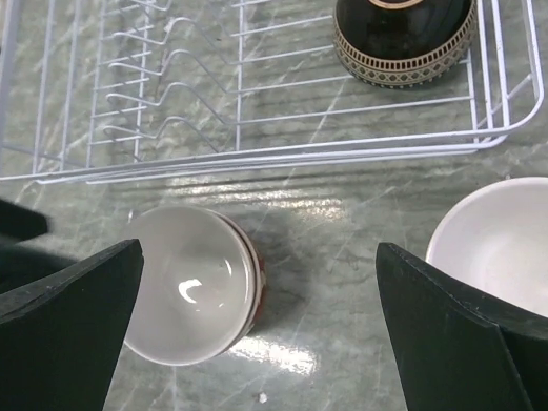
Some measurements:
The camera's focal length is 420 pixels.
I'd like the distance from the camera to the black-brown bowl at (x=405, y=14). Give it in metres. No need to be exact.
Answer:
0.28 m
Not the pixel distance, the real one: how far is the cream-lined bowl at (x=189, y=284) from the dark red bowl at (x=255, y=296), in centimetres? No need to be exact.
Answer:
9 cm
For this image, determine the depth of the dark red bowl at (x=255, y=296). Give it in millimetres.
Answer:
297 mm
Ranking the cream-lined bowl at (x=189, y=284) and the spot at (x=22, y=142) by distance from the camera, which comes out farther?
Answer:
The spot at (x=22, y=142)
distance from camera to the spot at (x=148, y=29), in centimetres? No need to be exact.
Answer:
46 cm
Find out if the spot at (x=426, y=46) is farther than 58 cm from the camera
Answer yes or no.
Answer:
No
